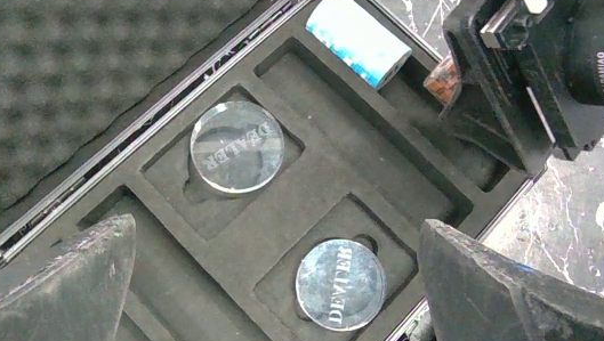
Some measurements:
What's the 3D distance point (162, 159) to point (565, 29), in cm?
The distance is about 24.4 cm.
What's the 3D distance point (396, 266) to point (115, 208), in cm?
The distance is about 19.2 cm.
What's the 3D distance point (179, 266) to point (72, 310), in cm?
The distance is about 22.3 cm.
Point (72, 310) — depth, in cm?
Depth: 10.3 cm.
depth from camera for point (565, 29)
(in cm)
About 21.0 cm from the camera.
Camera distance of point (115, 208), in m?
Around 0.329 m.
